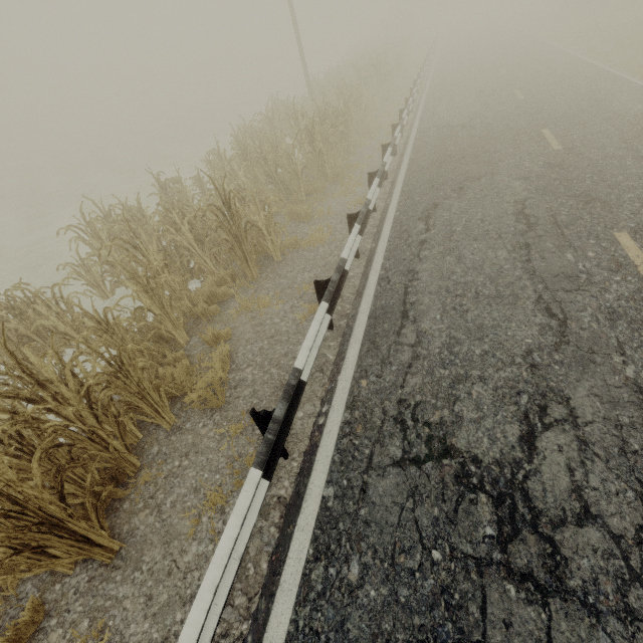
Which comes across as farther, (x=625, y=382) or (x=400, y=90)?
(x=400, y=90)

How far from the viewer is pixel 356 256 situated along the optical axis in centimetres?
623

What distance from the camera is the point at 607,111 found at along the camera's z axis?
30.2 ft

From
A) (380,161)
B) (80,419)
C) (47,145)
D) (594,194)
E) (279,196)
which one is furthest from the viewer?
(47,145)

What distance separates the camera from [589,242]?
4.91m

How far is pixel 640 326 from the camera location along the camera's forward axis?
3.64 metres

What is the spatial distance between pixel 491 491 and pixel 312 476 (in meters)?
1.60

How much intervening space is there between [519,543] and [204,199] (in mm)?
8343

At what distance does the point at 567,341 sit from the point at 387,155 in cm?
578

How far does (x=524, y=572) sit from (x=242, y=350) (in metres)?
4.01

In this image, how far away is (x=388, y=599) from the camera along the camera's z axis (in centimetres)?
238

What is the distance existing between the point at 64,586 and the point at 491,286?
19.4ft

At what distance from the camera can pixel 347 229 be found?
286 inches

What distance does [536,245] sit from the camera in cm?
511

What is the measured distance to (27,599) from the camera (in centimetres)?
299

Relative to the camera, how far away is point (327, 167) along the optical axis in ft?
32.1

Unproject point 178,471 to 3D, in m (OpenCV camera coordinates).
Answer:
(-1.63, 1.71, 3.66)

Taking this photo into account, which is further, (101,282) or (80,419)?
(101,282)

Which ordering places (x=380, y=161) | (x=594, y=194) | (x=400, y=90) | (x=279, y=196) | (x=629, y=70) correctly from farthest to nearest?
1. (x=400, y=90)
2. (x=629, y=70)
3. (x=380, y=161)
4. (x=279, y=196)
5. (x=594, y=194)

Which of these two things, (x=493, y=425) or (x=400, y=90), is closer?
(x=493, y=425)
